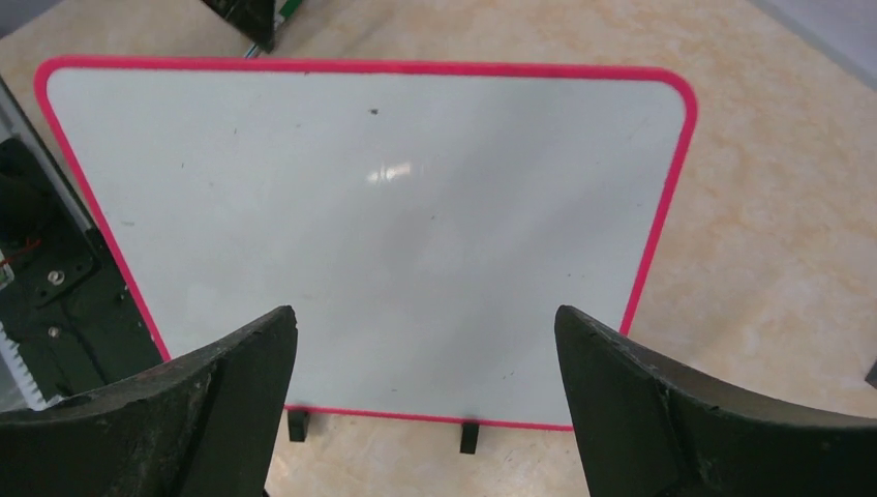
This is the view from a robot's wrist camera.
<question>Point to a whiteboard. If something is missing from the image, reply none.</question>
<answer>(362, 237)</answer>
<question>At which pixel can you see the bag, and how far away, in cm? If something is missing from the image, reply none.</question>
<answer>none</answer>
